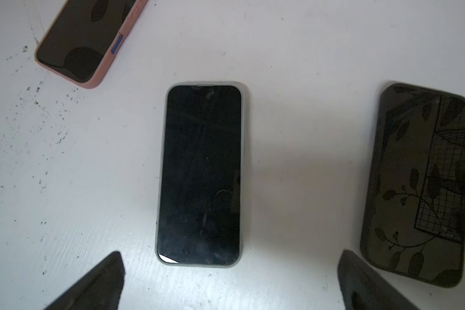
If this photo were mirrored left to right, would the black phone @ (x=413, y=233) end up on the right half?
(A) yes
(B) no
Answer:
(B) no
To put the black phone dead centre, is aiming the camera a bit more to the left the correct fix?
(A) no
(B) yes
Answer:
(A) no
